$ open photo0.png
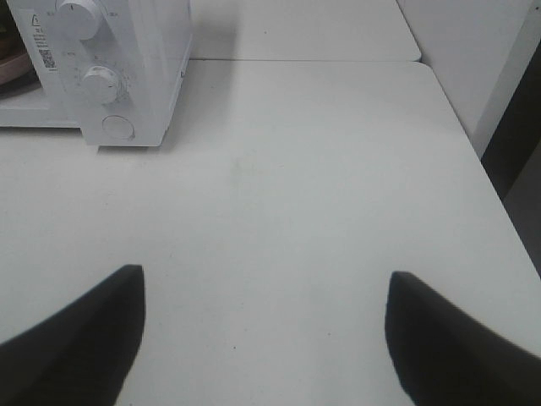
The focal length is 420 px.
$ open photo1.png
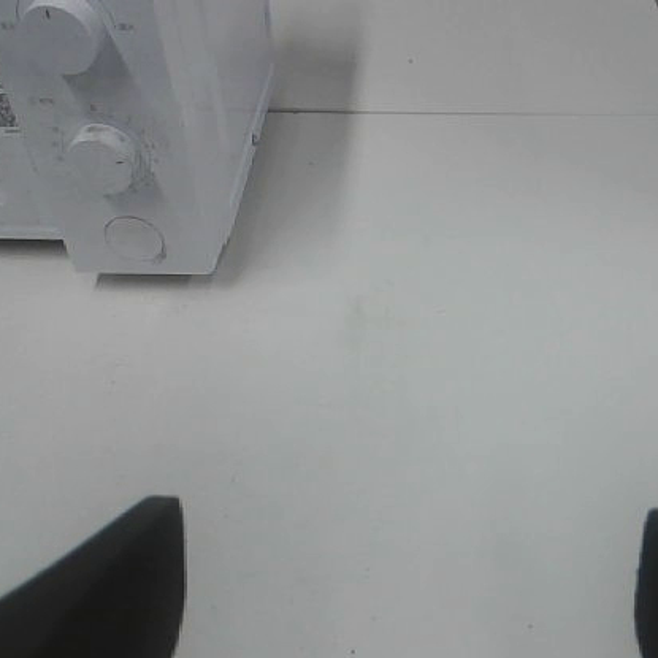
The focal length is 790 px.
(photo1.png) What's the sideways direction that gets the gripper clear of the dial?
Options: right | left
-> right
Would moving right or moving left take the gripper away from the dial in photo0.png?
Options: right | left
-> right
